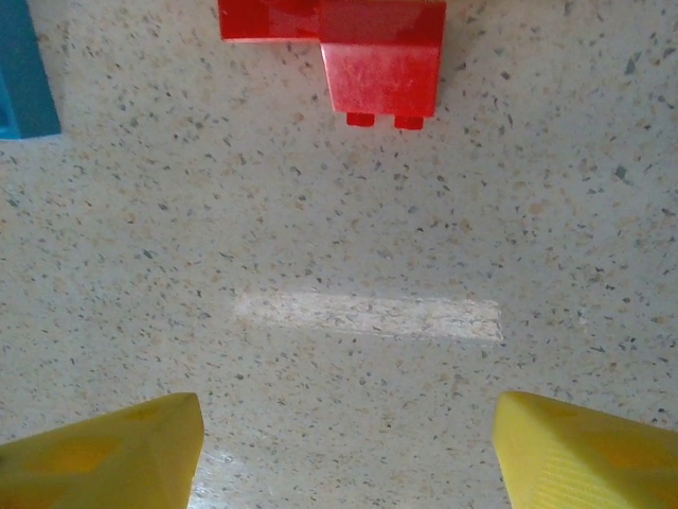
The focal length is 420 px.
Switching sharp focus from the red lego @ (382,47) to the blue lego @ (27,103), should the focus distance move farther or nearer?
Answer: farther
Suppose we store range-from-camera for the blue lego @ (27,103) and the red lego @ (382,47). Which gets the minimum of the two ranges, the red lego @ (382,47) or the blue lego @ (27,103)?
Answer: the red lego
Which one, the red lego @ (382,47) or the blue lego @ (27,103), is not the leftmost of the two?
Answer: the red lego
